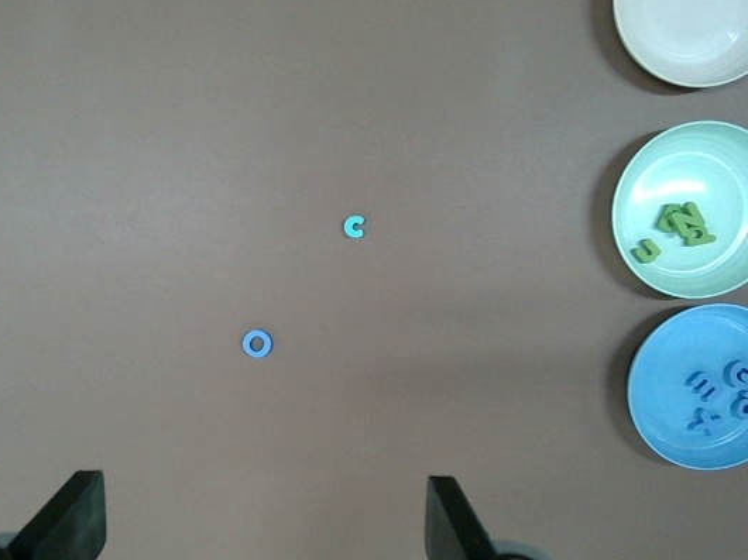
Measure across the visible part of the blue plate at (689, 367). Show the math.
Real size ≈ 18.8 cm
Edges: (688, 309), (688, 466)
Size in pixels = 466 - 309 = 157 px
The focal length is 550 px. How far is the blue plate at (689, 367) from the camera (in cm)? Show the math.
Distance = focal length · real size / size in pixels = 550 · 18.8 / 157 = 65.9 cm
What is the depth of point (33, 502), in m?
0.669
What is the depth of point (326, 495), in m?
0.668
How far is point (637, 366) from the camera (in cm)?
63.7
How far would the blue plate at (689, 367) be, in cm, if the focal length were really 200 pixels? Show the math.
Distance = focal length · real size / size in pixels = 200 · 18.8 / 157 = 23.9 cm
